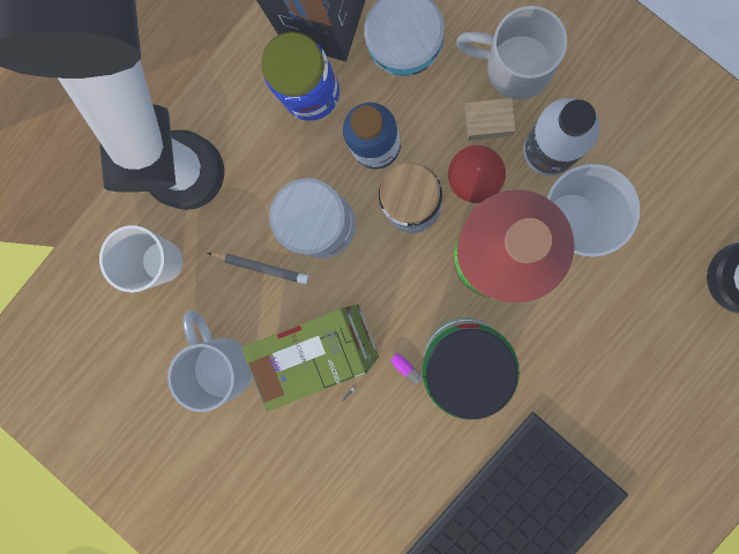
(1) How far away from the viewer does the box at (311, 357) sit?
A) 0.668 metres
B) 3.041 metres
C) 1.107 metres
D) 1.835 metres
Solution: A
(2) ok so the mug at (207, 369) and the jar at (470, 368), which one is further away from the camera in this shot
A) the jar
B) the mug
Solution: B
(3) Of point (6, 20) and point (233, 144), which lies nearer to the camera?
A) point (233, 144)
B) point (6, 20)
Solution: B
(4) Please report the distance between the lens and the can at (312, 218).
A) 0.715 metres
B) 0.339 metres
C) 0.492 metres
Solution: A
(5) Does point (248, 321) fall at a range of less than 1 metre from the camera?
A) Yes
B) No
Solution: A
(6) Along the viewing direction, how far away is point (335, 17)?
A) 2.759 metres
B) 1.402 metres
C) 0.713 metres
Solution: C
